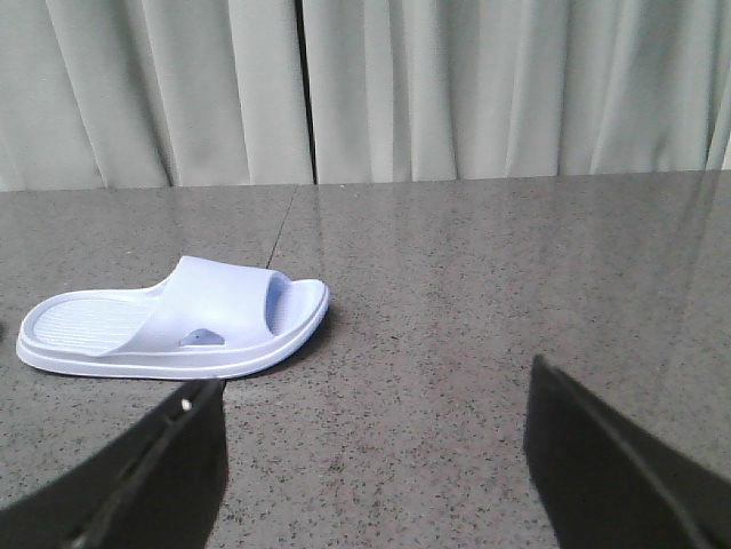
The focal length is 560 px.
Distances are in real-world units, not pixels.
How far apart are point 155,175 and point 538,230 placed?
1.650ft

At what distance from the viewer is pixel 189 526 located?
0.316 feet

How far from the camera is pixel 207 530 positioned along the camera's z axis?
0.105 meters

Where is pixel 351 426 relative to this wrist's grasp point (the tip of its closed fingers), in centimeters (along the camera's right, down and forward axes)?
(-1.0, 7.5, 25.1)

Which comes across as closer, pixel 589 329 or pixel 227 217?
pixel 589 329

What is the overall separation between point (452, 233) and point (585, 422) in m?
0.534

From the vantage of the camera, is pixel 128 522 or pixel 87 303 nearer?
pixel 128 522

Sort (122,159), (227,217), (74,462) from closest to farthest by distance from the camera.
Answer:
(74,462) < (227,217) < (122,159)

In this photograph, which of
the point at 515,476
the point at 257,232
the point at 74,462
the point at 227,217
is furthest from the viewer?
the point at 227,217

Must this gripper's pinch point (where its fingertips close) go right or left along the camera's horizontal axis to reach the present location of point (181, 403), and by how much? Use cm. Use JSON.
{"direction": "left", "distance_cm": 3.5}

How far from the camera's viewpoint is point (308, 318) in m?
0.430

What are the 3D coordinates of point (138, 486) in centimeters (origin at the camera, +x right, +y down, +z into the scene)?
(-3.1, 3.1, 7.8)

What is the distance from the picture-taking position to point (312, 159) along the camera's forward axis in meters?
0.762

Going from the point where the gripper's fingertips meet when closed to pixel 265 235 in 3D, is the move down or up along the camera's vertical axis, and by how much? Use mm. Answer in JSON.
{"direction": "up", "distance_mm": 62}

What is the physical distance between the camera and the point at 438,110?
0.719 m

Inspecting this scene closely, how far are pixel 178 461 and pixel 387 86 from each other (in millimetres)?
677

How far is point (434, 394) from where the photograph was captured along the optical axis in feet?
1.280

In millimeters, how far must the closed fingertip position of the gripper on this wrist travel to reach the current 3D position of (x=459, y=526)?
218

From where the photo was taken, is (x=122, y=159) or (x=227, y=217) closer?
(x=227, y=217)

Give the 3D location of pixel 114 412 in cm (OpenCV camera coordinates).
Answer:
(-17.0, 10.3, 38.9)

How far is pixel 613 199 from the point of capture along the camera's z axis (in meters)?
0.683

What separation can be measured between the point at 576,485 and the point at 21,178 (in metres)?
0.859

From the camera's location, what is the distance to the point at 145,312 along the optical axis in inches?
17.95

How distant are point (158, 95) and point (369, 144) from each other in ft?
0.917

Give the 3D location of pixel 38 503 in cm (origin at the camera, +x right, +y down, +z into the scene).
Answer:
(-4.1, 3.1, 7.2)

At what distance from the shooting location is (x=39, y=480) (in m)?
0.339

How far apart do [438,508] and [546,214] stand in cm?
42.4
